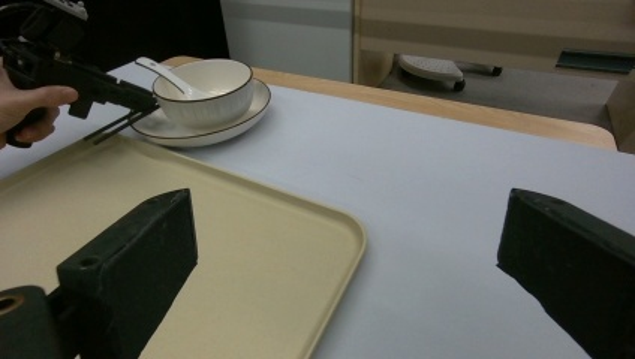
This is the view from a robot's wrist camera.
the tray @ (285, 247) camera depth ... 27 centimetres
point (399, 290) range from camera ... 23 centimetres
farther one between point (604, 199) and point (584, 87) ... point (584, 87)
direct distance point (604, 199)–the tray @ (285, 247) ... 29 centimetres
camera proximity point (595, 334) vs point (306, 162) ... point (595, 334)
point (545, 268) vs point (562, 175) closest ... point (545, 268)
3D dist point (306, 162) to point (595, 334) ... 30 centimetres
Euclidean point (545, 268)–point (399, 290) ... 17 centimetres
